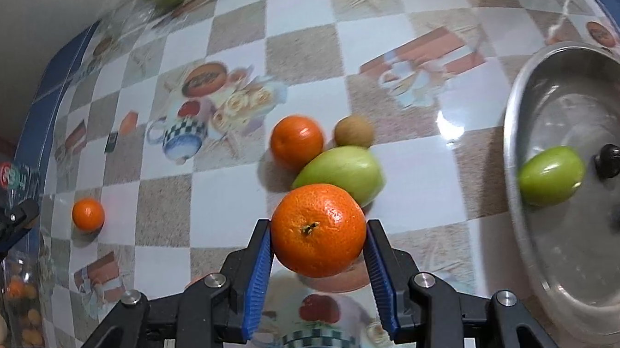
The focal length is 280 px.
1. Would the large orange at <318, 224> need a longer hook than the green fruit at <349, 168> to pull it in to the camera?
no
2. Sweeping a ruler's edge top-to-bottom across the picture, which object does it meet first, the large orange at <318, 224> or the brown fruit at <354, 130>?
the brown fruit
